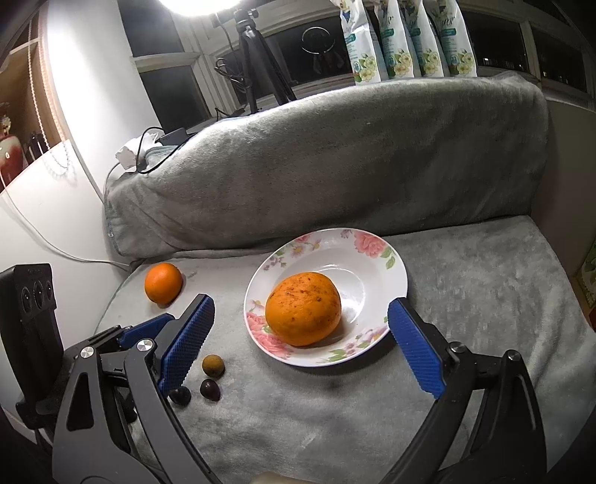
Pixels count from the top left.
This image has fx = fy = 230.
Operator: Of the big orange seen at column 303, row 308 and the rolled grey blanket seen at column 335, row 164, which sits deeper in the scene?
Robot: the rolled grey blanket
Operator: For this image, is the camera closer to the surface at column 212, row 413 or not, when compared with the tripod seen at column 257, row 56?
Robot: yes
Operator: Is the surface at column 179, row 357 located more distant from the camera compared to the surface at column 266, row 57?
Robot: no
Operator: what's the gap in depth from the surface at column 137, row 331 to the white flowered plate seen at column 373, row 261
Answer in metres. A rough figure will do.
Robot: around 0.10 m
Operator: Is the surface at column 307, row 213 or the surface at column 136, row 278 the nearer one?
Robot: the surface at column 307, row 213
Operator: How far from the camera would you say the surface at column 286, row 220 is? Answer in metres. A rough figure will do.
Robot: around 0.31 m
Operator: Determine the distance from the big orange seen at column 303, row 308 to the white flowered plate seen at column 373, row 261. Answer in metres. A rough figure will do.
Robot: around 0.11 m
